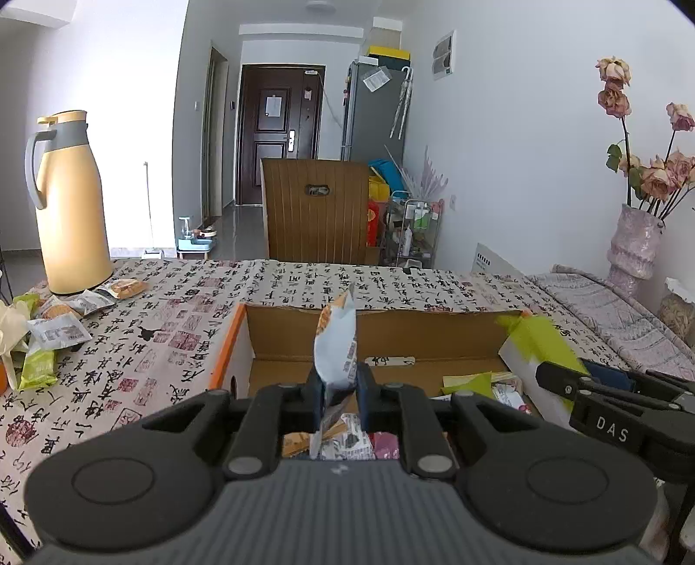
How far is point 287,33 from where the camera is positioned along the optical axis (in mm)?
3290

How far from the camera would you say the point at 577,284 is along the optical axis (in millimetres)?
626

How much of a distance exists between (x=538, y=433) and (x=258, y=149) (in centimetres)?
480.4

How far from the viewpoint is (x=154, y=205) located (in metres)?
2.343

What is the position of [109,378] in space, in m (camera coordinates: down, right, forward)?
(0.094, -0.251, 0.276)

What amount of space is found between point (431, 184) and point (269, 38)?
3.427 m

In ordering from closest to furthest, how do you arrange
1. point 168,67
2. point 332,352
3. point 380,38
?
point 332,352, point 168,67, point 380,38

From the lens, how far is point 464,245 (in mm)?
1701

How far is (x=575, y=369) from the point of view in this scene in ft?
0.594

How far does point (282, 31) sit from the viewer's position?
10.616 ft

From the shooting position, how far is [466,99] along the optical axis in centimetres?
156.3

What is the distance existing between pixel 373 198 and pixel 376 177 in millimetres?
210

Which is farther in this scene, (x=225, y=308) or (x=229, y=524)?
(x=225, y=308)

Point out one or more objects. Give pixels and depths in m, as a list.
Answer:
- white-and-orange packet (337, 348): 0.117 m
- desk (165, 330): 0.372 m
- open cardboard box (391, 330): 0.345 m
- yellow jug (70, 204): 0.372 m

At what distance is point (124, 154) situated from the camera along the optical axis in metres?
2.096

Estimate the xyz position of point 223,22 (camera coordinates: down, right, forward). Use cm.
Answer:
(-303.0, -133.5, 255.2)

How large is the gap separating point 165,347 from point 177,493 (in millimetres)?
346

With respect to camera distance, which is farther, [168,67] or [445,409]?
[168,67]
